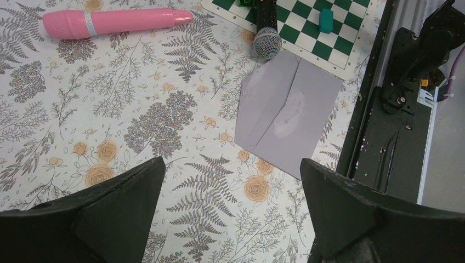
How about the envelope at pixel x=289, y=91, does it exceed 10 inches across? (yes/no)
No.
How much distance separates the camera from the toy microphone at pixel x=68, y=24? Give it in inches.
14.6 inches.
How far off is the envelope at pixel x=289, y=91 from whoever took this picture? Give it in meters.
0.433 meters.
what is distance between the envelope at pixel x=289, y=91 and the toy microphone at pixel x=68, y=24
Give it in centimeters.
38.3 centimeters.
